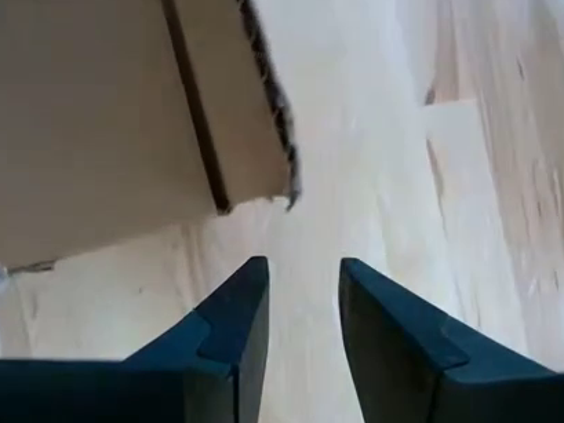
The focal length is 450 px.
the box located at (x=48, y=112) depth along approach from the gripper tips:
157 millimeters
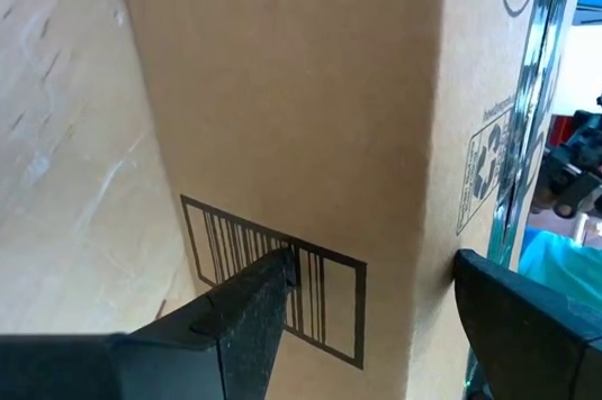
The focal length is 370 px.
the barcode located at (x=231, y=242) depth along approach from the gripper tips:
7 millimeters
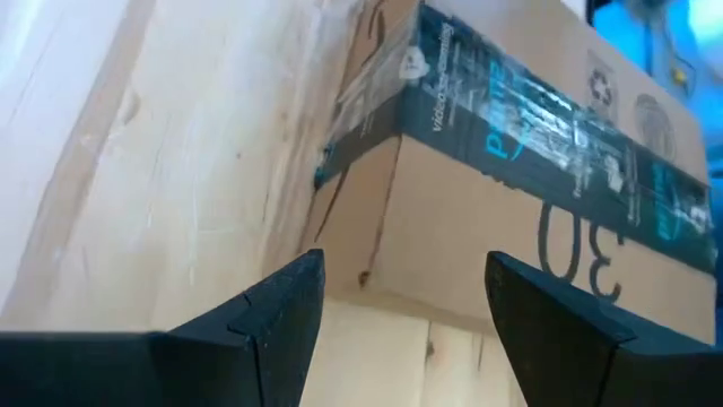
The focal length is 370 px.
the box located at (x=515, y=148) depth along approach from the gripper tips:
87 millimeters
